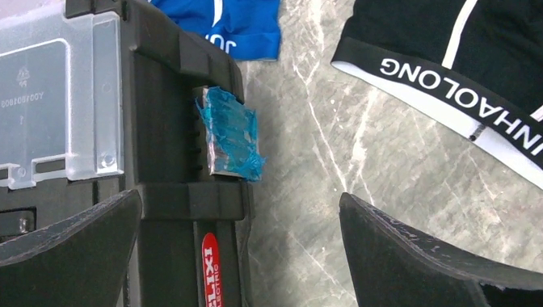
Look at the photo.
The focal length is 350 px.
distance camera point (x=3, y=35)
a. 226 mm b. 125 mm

a. 226 mm

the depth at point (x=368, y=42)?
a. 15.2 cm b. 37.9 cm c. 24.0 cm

b. 37.9 cm

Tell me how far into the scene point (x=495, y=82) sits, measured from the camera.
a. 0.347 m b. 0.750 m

a. 0.347 m

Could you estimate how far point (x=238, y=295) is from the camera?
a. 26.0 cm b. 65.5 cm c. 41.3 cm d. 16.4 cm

a. 26.0 cm

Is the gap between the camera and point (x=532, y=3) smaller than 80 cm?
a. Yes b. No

a. Yes

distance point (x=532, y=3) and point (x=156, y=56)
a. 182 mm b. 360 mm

b. 360 mm

